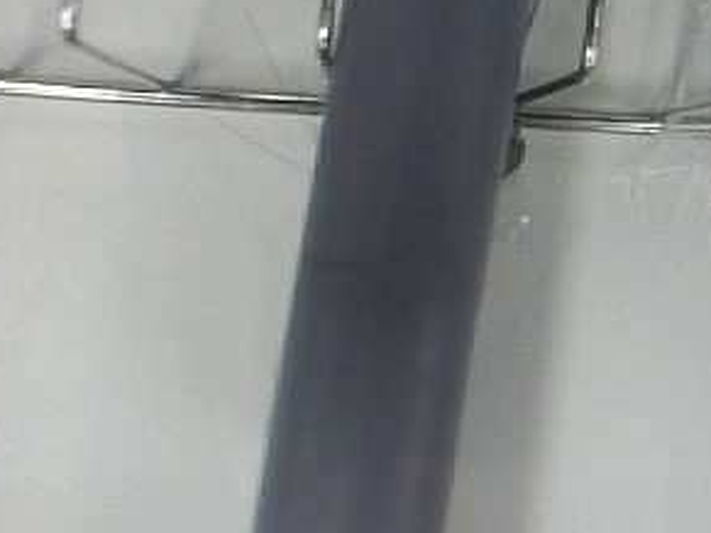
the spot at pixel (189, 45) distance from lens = 28.1 centimeters
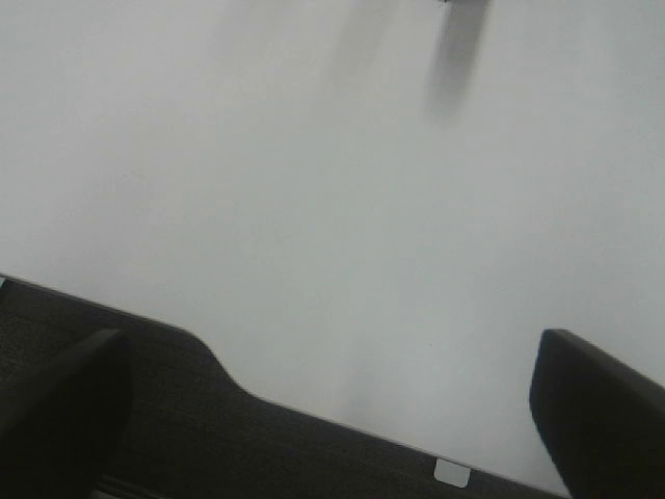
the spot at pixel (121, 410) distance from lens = 11.2 centimeters
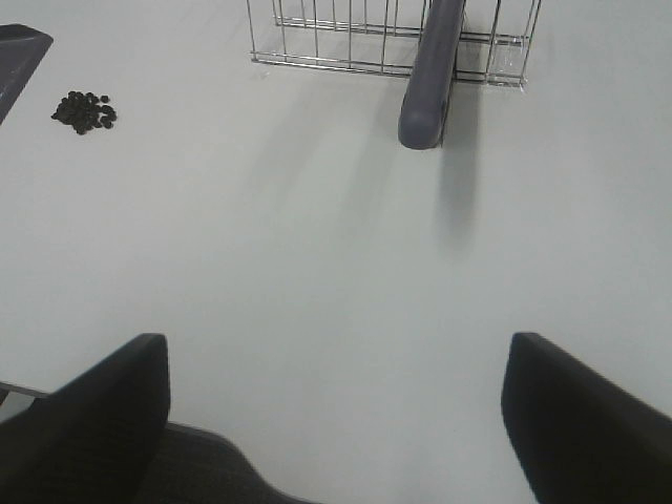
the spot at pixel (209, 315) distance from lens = 38.9 centimeters
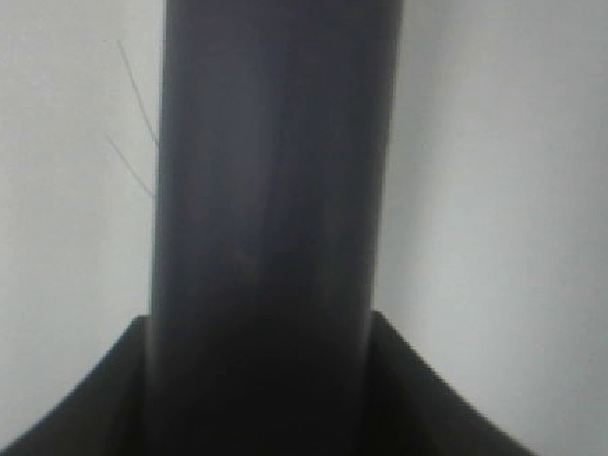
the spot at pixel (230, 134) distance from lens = 8.5 centimeters
